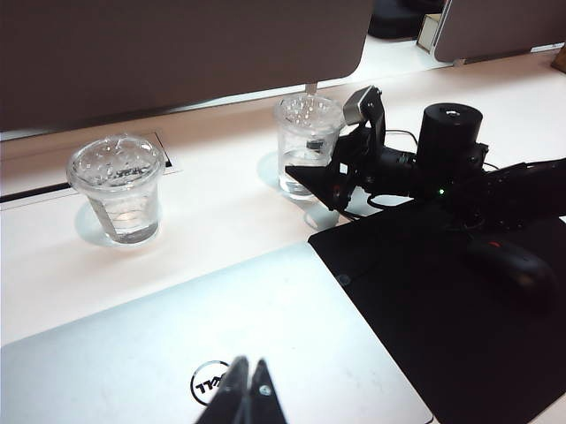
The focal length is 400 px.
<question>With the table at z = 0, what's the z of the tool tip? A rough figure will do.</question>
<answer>290 millimeters</answer>
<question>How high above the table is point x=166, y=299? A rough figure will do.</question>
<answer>19 millimeters</answer>
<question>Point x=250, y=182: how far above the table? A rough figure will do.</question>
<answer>0 millimeters</answer>
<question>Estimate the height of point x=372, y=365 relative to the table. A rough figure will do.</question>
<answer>18 millimeters</answer>
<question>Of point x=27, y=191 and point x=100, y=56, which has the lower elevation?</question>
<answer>point x=27, y=191</answer>
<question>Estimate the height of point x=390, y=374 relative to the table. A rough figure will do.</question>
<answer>18 millimeters</answer>
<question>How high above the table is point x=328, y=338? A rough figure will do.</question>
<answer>18 millimeters</answer>
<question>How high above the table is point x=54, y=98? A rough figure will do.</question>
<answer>66 millimeters</answer>
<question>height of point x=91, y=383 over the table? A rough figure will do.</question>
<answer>19 millimeters</answer>
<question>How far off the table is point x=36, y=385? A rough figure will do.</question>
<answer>18 millimeters</answer>
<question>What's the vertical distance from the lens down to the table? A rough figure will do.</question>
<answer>384 millimeters</answer>
